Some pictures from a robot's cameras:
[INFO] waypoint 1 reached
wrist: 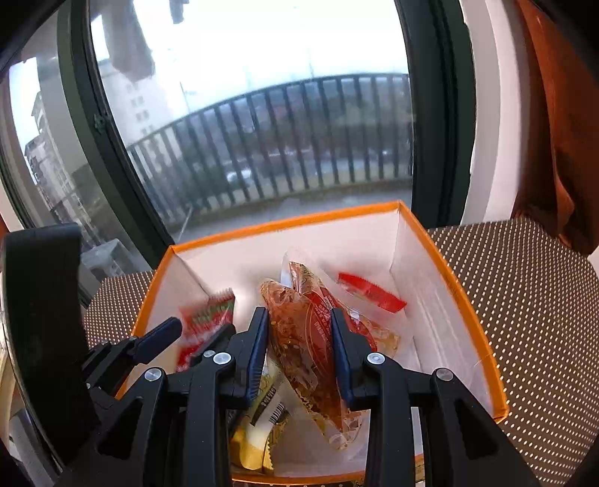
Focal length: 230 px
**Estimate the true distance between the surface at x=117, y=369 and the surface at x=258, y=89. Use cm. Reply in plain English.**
Roughly 49.2 centimetres.

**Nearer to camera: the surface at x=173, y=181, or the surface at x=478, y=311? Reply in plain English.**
That's the surface at x=478, y=311.

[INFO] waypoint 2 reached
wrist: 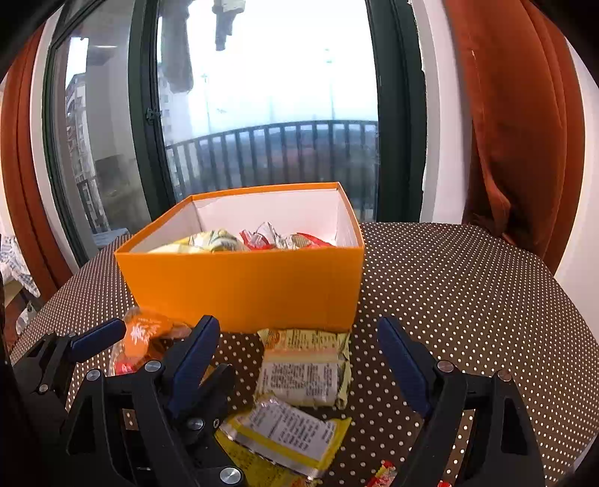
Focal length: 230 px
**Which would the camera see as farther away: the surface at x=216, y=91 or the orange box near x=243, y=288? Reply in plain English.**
I'd go with the surface at x=216, y=91.

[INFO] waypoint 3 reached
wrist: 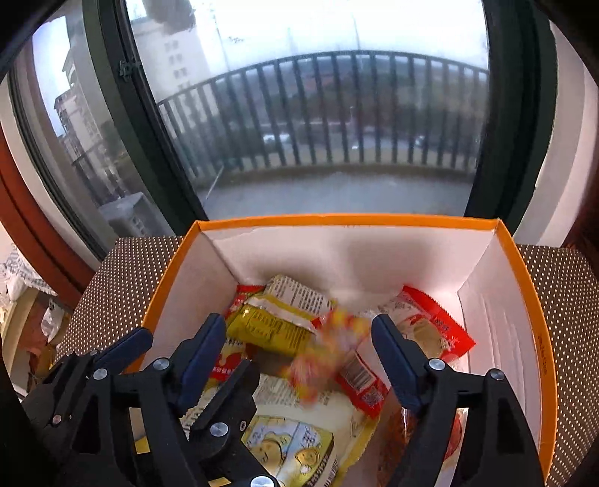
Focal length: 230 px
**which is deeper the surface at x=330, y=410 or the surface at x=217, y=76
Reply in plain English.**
The surface at x=217, y=76 is deeper.

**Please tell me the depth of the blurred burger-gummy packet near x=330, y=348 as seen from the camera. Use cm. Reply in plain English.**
I'd say 16.2 centimetres.

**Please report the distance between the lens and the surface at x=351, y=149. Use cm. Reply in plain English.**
About 41.5 centimetres.

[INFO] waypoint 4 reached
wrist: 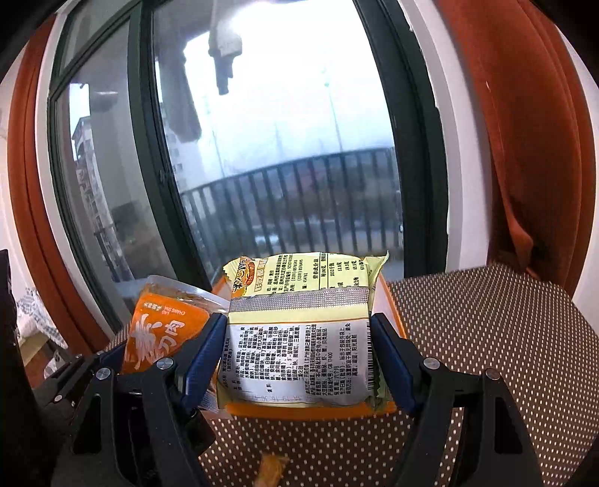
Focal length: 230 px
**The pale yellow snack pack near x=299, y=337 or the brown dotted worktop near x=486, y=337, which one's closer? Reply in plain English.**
That would be the pale yellow snack pack.

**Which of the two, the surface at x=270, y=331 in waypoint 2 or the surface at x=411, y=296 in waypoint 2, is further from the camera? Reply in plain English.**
That would be the surface at x=411, y=296 in waypoint 2.

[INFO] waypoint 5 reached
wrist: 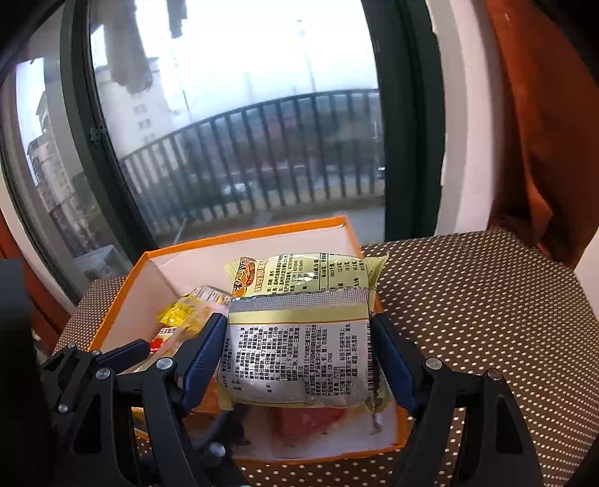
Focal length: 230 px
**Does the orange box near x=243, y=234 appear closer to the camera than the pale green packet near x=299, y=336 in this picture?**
no

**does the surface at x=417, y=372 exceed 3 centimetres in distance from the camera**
yes

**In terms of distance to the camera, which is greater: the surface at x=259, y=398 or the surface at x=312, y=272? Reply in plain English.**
It's the surface at x=312, y=272.

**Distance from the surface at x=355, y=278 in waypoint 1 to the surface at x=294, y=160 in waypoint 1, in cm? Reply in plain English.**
Around 32.3 centimetres, point to point.

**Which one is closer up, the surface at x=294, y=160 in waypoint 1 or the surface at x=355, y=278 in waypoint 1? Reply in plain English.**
The surface at x=355, y=278 in waypoint 1.

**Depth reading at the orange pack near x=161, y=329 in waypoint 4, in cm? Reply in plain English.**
Roughly 11.2 centimetres from the viewpoint.

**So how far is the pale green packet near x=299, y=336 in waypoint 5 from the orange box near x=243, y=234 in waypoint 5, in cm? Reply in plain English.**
20.2 centimetres or so.

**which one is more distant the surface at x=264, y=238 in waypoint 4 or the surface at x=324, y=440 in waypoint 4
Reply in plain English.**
The farther one is the surface at x=264, y=238 in waypoint 4.

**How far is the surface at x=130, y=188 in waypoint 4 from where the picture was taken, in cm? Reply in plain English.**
Estimated at 75.2 centimetres.

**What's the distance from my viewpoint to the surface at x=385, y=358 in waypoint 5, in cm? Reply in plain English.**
Roughly 8.2 centimetres.

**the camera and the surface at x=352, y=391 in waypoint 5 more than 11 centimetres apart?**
no

